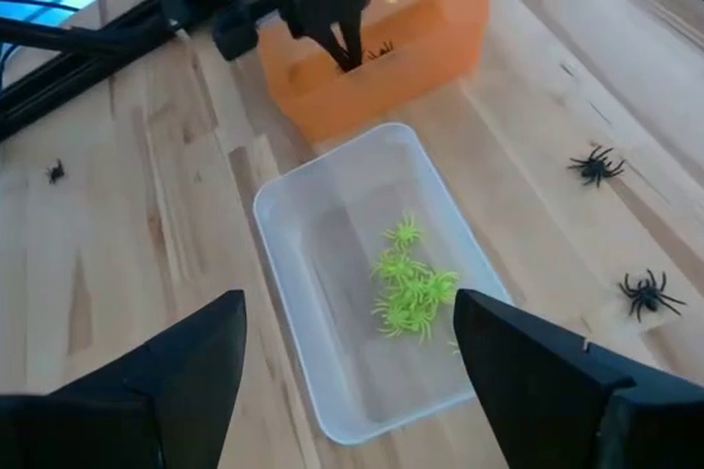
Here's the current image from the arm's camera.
Quick sanity check: is the orange bin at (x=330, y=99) closer than 5 inches to the end effector tips? no
How much farther forward along the approach axis is the small black spider decoration at (x=593, y=167) than the fingertips in inches? approx. 8.2 inches
How far left or right of the fingertips is the small black spider decoration at (x=593, y=167) in inches? right 7.5 inches
